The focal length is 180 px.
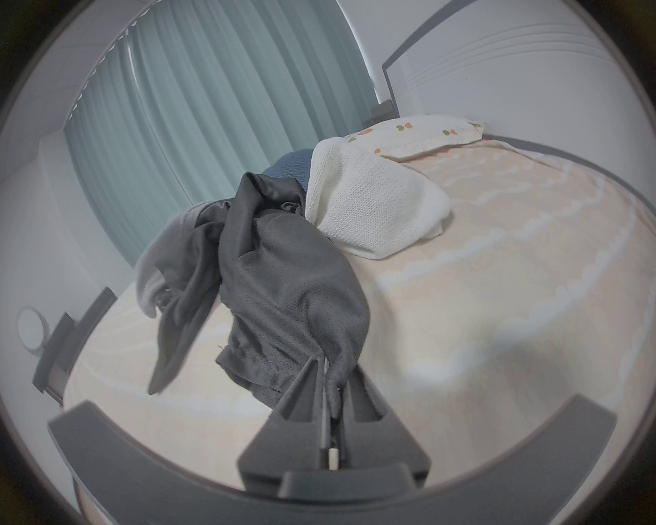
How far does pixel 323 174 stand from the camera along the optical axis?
13.6 centimetres

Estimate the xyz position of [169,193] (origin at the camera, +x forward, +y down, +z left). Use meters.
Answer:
(1.210, -0.632, 1.439)

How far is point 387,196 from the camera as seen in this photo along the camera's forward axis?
13.9cm

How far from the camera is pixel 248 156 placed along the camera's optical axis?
1146 millimetres

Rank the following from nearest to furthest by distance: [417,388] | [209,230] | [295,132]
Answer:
1. [417,388]
2. [209,230]
3. [295,132]

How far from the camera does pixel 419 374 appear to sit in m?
0.08

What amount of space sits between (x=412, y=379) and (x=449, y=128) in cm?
58.4

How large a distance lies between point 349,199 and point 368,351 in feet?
0.38

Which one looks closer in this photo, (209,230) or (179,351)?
(179,351)

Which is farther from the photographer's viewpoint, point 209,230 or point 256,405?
point 209,230

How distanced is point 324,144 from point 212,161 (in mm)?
1513

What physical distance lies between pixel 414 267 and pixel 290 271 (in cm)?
9.7

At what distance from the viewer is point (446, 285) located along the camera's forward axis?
0.11m

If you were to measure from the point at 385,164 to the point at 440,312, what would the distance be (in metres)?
0.13

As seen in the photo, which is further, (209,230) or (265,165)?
(265,165)

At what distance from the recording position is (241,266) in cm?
12.2

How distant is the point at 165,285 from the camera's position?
210mm

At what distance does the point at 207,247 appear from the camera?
186 millimetres

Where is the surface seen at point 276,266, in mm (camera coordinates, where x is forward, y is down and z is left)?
(119, 3, 35)

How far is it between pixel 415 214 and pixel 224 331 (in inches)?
8.41

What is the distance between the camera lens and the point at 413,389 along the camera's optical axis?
2.85 inches

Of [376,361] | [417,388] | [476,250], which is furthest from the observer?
[476,250]

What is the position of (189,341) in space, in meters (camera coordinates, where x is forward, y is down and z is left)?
(0.156, 0.088, 0.155)
